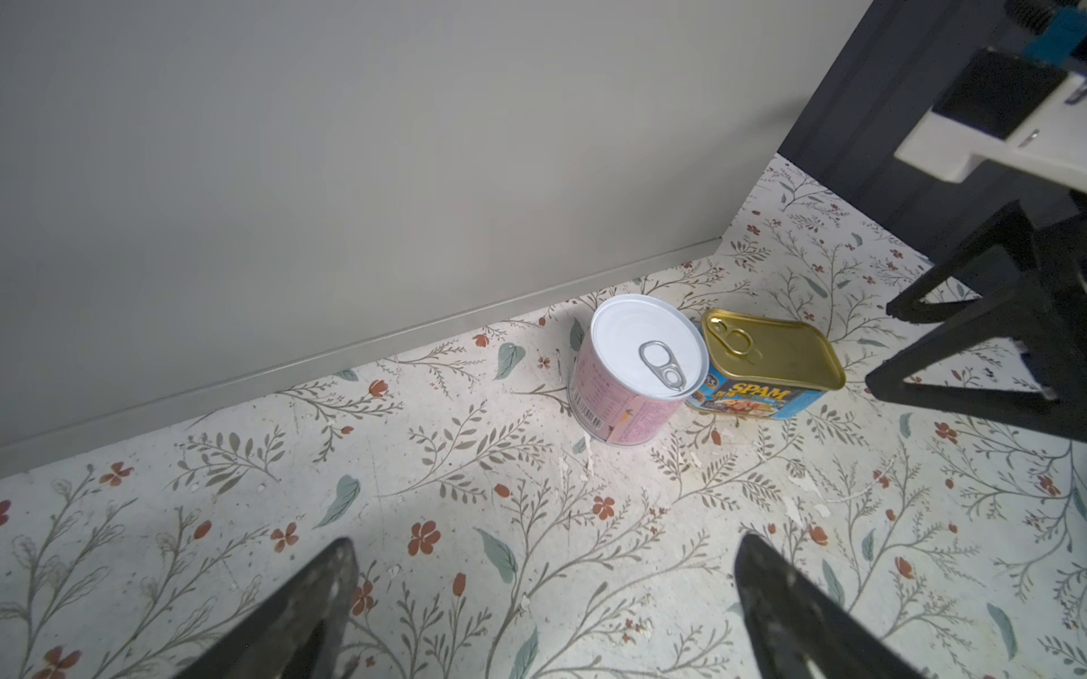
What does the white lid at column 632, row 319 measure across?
Approx. 7.3 cm

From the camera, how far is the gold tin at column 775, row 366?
Approx. 25.9 cm

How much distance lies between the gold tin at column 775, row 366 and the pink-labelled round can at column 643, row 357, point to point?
Approx. 10.5 cm

